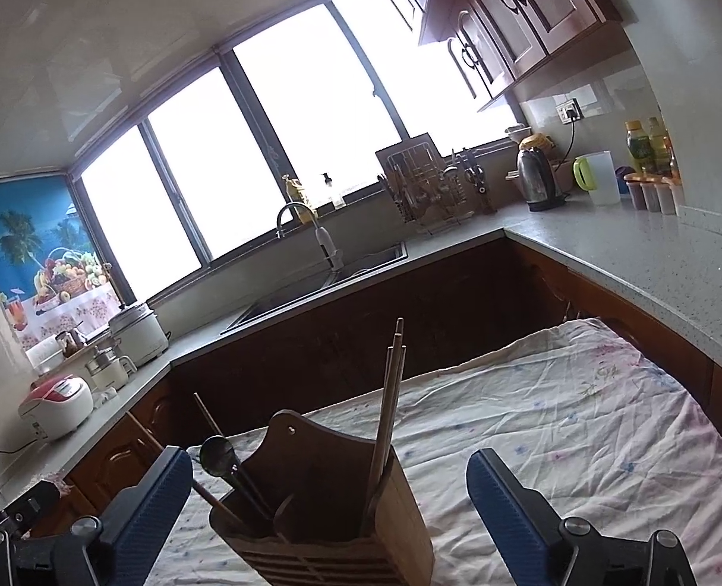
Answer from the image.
Operator: From this vantage point, how far off is point 422,467?
Robot: Approx. 39 cm
Operator: How far does the camera sit from point 504,521?
Robot: Approx. 8 cm
Operator: the depth at point 111,447?
Robot: Approx. 94 cm
